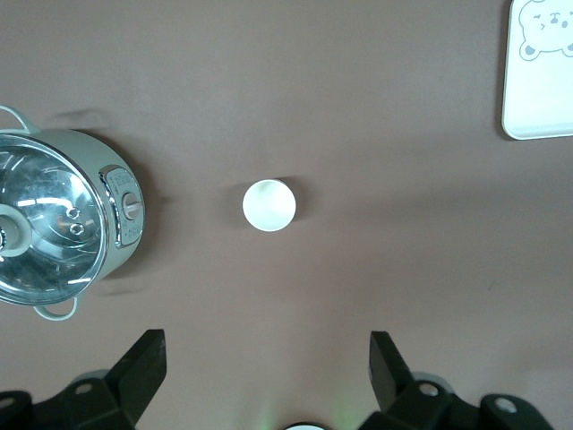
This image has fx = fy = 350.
Q1. In this image, which is closer: the spot at pixel (x=448, y=129) or the spot at pixel (x=12, y=321)?
A1. The spot at pixel (x=448, y=129), it seems.

Q2. Which one's further back, the spot at pixel (x=381, y=38) or the spot at pixel (x=362, y=363)?
A2. I'd go with the spot at pixel (x=362, y=363).

Q3. how far away is the spot at pixel (x=394, y=318) from the camera in this shot
A3. Roughly 63.6 centimeters from the viewpoint.

Q4. What distance is there between the spot at pixel (x=362, y=363) and the spot at pixel (x=448, y=129)?
A4. They're about 44.8 centimeters apart.

Q5. Where along the depth axis is the spot at pixel (x=112, y=323), counting from the camera?
A5. The spot at pixel (x=112, y=323) sits about 65.3 centimeters away.

Q6. How far from the camera would you say the spot at pixel (x=535, y=289) is?
A6. Depth: 61.5 centimeters.

Q7. Tell me how far it is between the spot at pixel (x=381, y=38) and the spot at pixel (x=112, y=323).
A7. Close to 68.4 centimeters.

